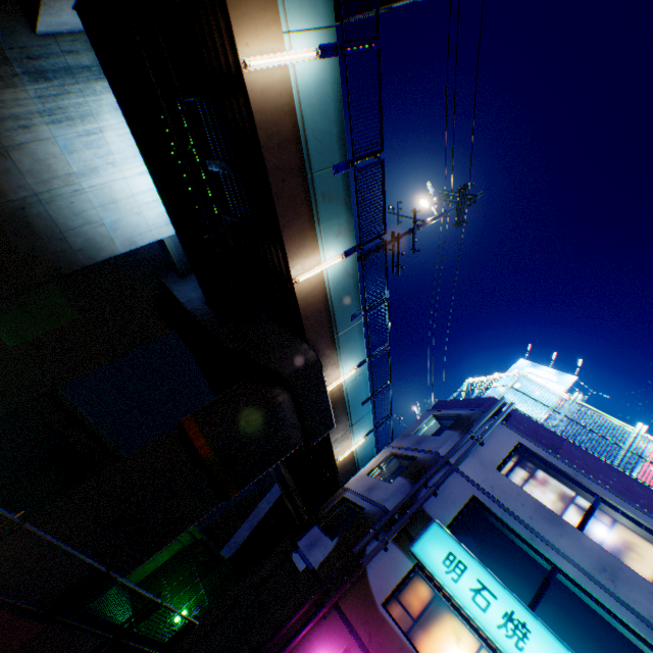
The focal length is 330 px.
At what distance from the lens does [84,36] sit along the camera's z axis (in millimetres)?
11023

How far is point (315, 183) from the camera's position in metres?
8.77

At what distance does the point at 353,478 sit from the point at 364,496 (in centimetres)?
217

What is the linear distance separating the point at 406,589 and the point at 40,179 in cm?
1874

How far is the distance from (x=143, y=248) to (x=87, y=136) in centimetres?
562

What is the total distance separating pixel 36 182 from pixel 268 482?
3909 cm

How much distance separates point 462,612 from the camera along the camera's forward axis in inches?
363

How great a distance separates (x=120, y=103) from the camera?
9.54 meters

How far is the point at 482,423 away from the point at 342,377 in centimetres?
614

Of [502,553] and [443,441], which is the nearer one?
[502,553]

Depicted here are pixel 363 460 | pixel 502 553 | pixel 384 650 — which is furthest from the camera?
pixel 363 460

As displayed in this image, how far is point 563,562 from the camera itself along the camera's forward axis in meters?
9.67

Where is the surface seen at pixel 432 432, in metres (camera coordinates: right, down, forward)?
(5.22, 5.22, 16.14)

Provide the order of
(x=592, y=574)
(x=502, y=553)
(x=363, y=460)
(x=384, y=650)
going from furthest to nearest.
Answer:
(x=363, y=460) → (x=502, y=553) → (x=592, y=574) → (x=384, y=650)

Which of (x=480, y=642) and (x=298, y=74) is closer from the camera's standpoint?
(x=298, y=74)

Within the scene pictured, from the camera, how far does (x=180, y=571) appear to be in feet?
96.9

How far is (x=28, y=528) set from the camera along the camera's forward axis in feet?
17.8

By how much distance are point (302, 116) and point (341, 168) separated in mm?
1704

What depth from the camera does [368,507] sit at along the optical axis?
39.5ft

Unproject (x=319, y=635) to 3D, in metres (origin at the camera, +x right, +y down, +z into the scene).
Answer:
(-0.19, 8.70, 9.20)

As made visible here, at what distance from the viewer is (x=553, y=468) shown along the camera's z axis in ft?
39.1

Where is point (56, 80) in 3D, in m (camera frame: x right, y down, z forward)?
(-9.14, -8.34, 11.05)

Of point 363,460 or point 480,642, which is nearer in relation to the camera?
point 480,642
